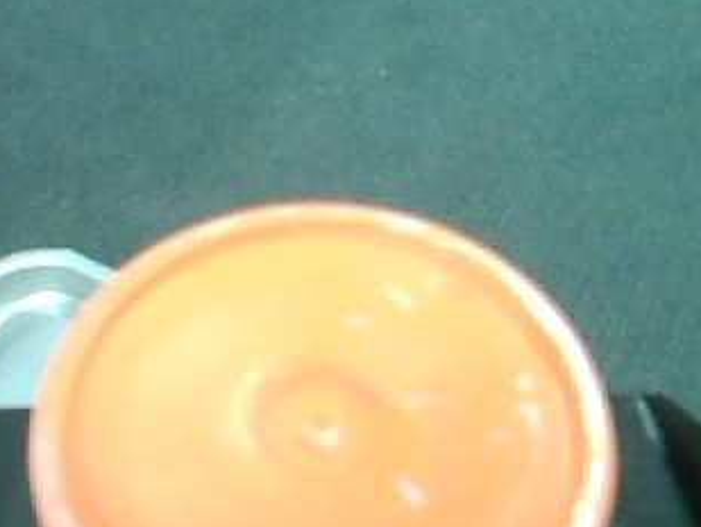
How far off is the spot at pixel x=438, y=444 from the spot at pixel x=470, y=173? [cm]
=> approx 20.5cm
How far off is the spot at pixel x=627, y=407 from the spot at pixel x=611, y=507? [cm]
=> approx 1.8cm
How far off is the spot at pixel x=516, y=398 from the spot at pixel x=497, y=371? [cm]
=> approx 0.3cm
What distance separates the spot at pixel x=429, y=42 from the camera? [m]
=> Somewhere near 0.325m.
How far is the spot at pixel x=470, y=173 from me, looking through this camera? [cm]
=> Somewhere near 28.6cm.
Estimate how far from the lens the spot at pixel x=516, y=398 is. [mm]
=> The camera is 88mm from the spot at pixel x=516, y=398.
